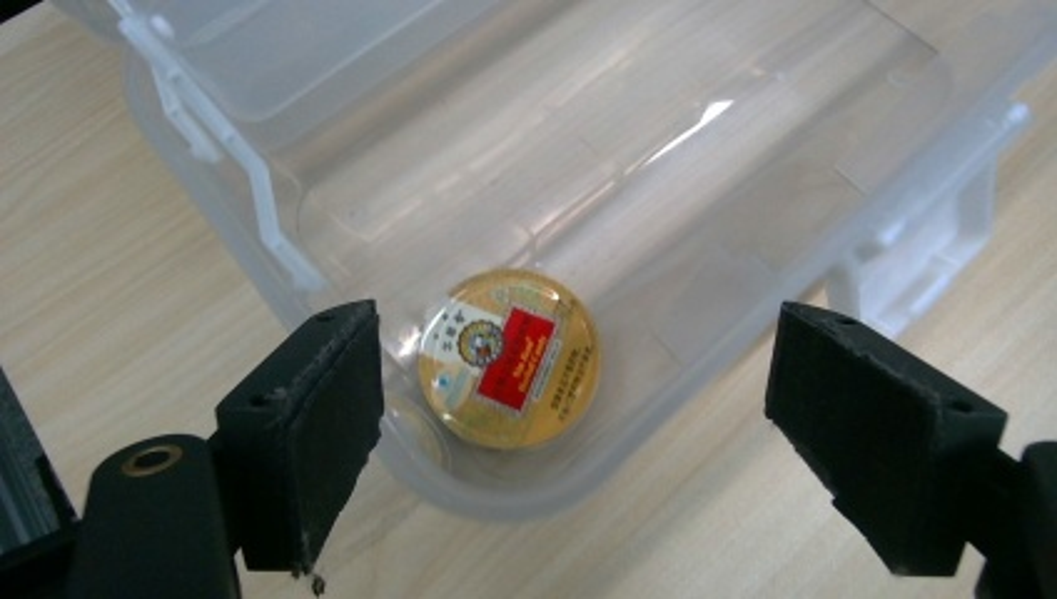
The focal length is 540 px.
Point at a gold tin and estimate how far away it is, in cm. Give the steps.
Location: (507, 360)
Edge pixels: (420, 359), (599, 359)
Size in pixels = 599 - 420 = 179 px
Physical size ≈ 6.8 cm
Depth = focal length × physical size / size in pixels = 540 × 6.8 / 179 = 20.5 cm
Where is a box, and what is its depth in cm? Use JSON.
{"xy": [649, 188], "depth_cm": 25.4}
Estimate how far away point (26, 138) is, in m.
0.27
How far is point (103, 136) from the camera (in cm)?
27.0
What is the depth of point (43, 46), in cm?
28.8
